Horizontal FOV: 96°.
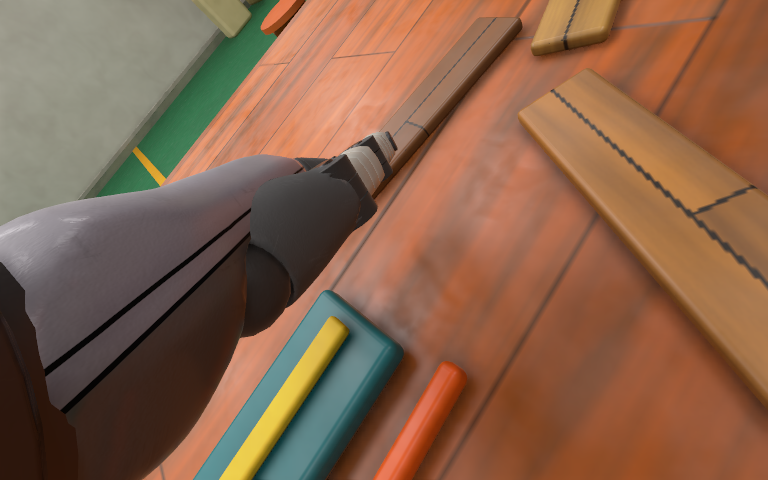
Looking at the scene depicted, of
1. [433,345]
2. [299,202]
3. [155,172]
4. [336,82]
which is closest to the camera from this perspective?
[299,202]

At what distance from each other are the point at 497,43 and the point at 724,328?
0.25m

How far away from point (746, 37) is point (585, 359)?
0.621ft

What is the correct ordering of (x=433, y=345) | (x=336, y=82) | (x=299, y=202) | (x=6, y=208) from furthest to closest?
(x=6, y=208)
(x=336, y=82)
(x=433, y=345)
(x=299, y=202)

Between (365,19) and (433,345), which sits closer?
(433,345)

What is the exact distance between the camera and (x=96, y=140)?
5.54 meters

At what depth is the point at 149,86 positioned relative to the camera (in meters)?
5.74

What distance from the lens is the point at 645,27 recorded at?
221 mm

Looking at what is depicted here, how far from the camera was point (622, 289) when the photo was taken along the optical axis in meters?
0.16

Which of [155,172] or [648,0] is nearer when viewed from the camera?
[648,0]

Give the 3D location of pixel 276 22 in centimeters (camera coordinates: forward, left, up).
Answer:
(232.8, 71.5, 144.8)

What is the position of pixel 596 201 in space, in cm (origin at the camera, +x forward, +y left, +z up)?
(17.5, -10.6, 1.9)

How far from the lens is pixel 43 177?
17.388 ft

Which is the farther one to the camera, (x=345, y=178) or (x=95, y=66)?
(x=95, y=66)

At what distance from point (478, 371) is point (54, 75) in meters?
7.24

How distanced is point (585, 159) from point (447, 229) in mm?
87

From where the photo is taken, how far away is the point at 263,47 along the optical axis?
4.27 metres

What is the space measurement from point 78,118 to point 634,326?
7.29 m

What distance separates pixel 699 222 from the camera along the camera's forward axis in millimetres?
145

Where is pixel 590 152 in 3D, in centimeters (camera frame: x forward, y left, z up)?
(18.8, -11.1, 4.7)

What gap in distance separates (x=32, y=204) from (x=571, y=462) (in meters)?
7.52

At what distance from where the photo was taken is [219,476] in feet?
0.71

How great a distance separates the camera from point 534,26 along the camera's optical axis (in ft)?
0.92
